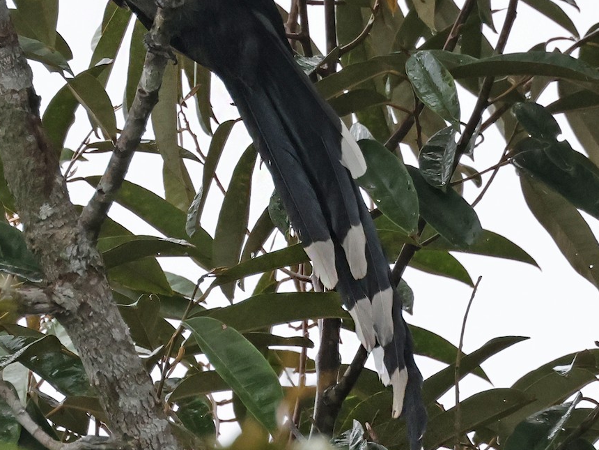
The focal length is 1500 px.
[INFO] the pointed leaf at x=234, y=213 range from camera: 88.9 cm
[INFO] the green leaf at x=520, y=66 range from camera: 76.5 cm
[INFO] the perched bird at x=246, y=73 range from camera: 100.3 cm
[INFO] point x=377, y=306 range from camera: 83.7 cm
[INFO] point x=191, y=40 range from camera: 103.5 cm
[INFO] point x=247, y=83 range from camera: 100.0 cm
